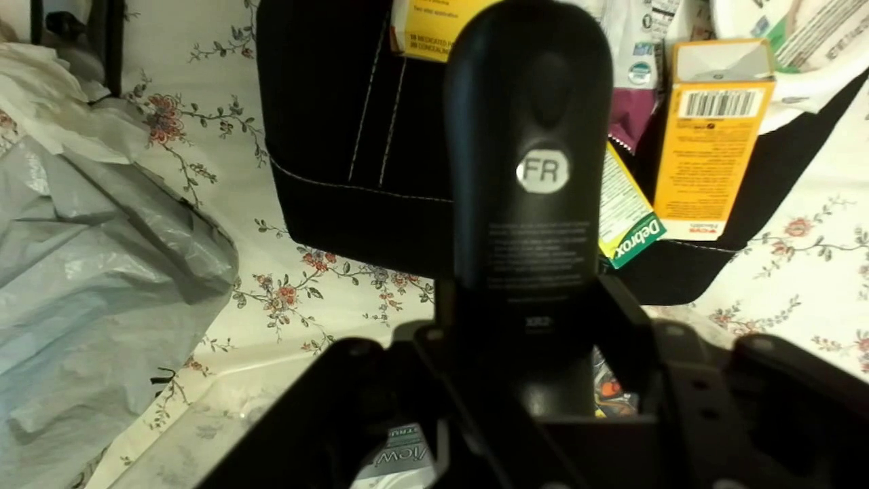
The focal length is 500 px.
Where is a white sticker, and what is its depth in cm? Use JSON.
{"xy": [544, 165], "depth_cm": 13.6}
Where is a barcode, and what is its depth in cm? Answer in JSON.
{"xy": [719, 104], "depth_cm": 28.1}
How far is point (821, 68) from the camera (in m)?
0.31
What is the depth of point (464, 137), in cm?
13.8
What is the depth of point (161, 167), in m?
0.43
